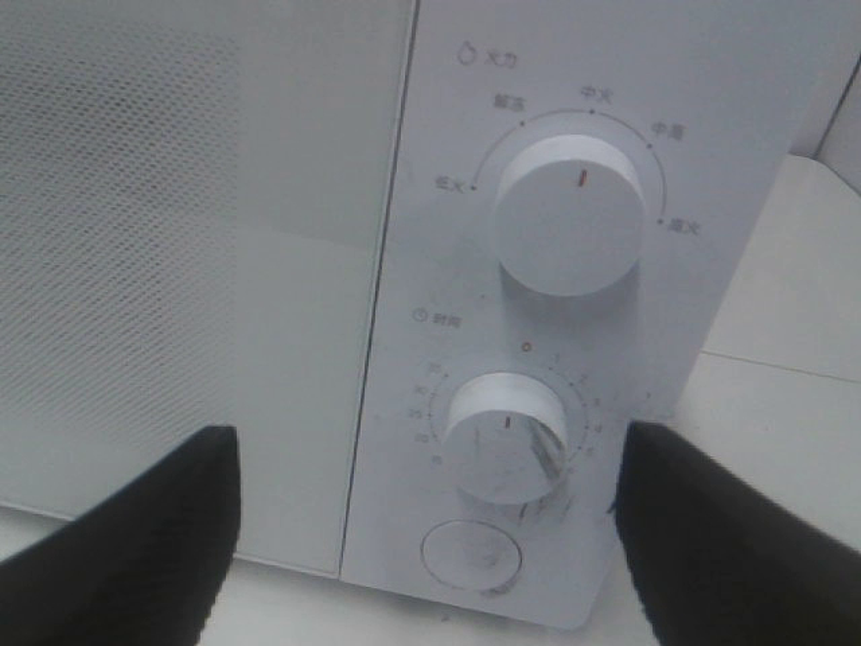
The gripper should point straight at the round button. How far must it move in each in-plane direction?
Right 1.6 cm, down 10.0 cm.
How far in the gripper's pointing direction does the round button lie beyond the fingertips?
Around 9.2 cm.
